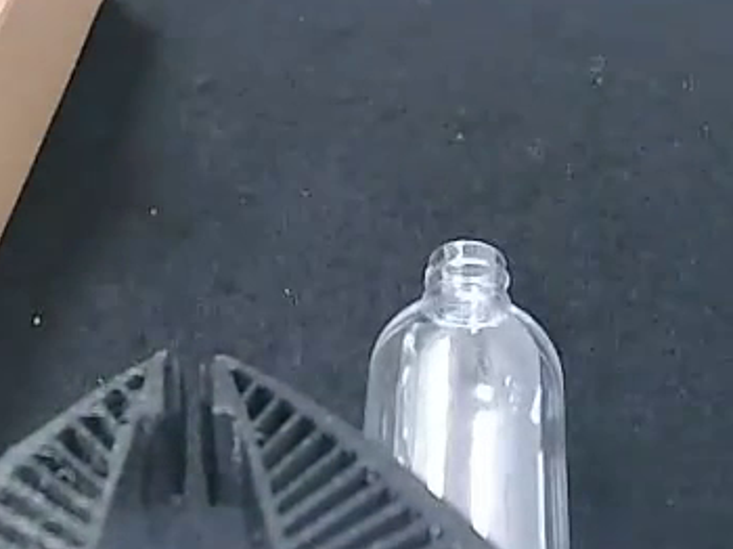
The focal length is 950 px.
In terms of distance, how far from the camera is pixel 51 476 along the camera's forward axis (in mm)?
103

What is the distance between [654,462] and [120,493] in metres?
0.15

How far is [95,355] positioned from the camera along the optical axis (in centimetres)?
23.8

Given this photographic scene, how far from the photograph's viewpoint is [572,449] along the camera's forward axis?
22.6 cm

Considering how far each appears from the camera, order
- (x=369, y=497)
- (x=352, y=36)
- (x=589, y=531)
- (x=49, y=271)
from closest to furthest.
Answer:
1. (x=369, y=497)
2. (x=589, y=531)
3. (x=49, y=271)
4. (x=352, y=36)

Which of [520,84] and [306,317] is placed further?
[520,84]

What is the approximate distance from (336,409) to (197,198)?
0.07m

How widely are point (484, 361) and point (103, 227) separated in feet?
0.38

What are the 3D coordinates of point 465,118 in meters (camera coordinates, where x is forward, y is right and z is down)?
(0.277, 0.029, -0.045)

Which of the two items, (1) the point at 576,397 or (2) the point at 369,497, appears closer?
(2) the point at 369,497

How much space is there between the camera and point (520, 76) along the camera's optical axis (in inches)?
11.23

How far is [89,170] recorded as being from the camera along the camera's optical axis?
268 mm

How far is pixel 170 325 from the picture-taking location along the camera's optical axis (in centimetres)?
24.2

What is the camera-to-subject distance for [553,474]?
0.20 metres

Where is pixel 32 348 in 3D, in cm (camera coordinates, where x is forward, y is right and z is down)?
(23.9, -8.6, 1.9)

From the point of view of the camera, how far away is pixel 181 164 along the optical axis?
0.883ft

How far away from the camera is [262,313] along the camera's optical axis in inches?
9.61

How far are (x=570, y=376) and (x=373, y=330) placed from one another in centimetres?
4.8

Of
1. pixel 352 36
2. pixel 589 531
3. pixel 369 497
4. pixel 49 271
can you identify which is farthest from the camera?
pixel 352 36

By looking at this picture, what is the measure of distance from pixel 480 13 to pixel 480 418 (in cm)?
15.2

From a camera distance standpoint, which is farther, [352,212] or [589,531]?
[352,212]

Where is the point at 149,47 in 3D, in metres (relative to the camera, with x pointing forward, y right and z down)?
(0.294, -0.069, -0.073)

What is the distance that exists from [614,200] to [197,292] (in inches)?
4.47
